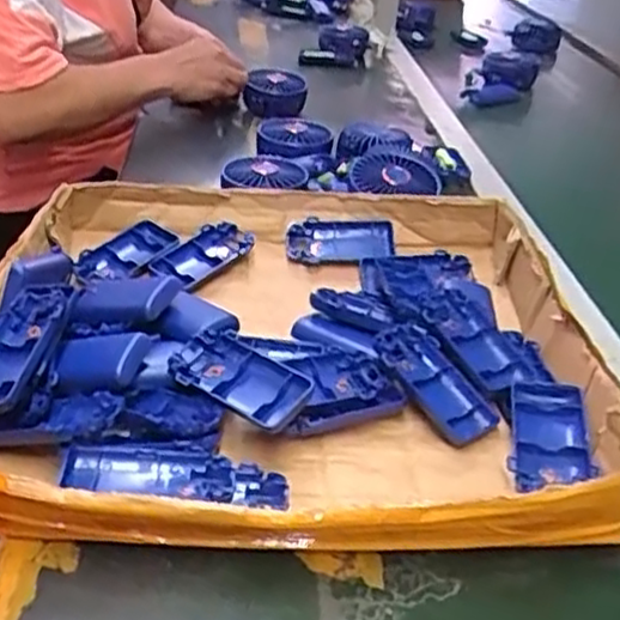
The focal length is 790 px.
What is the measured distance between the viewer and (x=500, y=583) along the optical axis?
0.442 m

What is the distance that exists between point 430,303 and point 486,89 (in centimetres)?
65.5

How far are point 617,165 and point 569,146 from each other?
0.091 metres

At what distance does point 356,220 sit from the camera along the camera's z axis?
70.2 cm

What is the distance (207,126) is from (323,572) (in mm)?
687

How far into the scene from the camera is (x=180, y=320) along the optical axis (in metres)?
0.548

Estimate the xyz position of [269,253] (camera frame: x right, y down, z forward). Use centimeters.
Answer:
(-3.6, -5.1, 70.4)

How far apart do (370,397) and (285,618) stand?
6.58 inches

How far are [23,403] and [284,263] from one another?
0.939 ft

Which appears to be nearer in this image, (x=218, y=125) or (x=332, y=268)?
(x=332, y=268)

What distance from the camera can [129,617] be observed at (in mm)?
402

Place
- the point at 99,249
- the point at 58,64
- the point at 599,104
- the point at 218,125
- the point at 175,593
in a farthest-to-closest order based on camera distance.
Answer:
1. the point at 599,104
2. the point at 218,125
3. the point at 58,64
4. the point at 99,249
5. the point at 175,593

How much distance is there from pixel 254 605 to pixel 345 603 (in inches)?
1.88

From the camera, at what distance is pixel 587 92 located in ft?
4.089

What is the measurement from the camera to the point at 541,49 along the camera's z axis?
1350 mm

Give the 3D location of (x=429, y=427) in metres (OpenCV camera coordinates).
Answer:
(0.079, 0.078, 0.533)

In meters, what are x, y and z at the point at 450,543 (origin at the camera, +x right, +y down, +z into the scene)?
(0.075, 0.125, 0.433)

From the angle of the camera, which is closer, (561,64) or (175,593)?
(175,593)

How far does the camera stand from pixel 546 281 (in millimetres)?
603

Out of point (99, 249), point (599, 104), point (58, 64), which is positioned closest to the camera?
point (99, 249)

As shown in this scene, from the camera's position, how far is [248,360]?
51.4 centimetres

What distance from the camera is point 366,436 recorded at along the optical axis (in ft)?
1.704

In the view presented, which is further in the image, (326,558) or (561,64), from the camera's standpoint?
(561,64)
